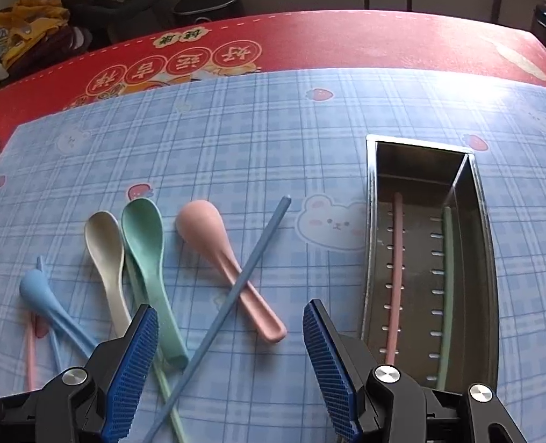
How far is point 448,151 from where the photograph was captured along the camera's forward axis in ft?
0.798

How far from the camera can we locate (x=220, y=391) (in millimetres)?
203

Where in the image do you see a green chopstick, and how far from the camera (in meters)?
(447, 284), 0.225 meters

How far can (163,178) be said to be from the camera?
1.030 ft

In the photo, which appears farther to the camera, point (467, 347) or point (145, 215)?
point (145, 215)

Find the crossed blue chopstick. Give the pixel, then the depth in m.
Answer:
[218, 318], 0.223 m

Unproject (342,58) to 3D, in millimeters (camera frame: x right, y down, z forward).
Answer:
(97, -214, 397)

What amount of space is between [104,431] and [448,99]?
0.421 m

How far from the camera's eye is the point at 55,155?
1.199ft

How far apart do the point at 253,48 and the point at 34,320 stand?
44.1 cm

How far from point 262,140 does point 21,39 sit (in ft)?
2.760

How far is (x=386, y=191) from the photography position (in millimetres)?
273

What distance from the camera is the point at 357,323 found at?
0.220 m

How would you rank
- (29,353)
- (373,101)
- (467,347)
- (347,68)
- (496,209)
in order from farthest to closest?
(347,68) > (373,101) > (496,209) > (29,353) > (467,347)

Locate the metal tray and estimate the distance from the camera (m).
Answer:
(480, 252), 0.202 m

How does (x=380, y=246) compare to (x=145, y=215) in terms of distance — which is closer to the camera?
(x=380, y=246)

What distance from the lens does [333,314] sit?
0.225 meters

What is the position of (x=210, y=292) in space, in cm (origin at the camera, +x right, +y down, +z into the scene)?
(-4.7, 5.4, 24.4)

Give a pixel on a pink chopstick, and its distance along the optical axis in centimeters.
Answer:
(396, 274), 23.3 centimeters

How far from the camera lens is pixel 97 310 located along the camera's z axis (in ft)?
0.797

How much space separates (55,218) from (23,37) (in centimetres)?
73.9

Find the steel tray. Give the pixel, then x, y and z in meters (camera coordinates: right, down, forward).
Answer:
(480,220), at (0.152, -0.002, 0.208)
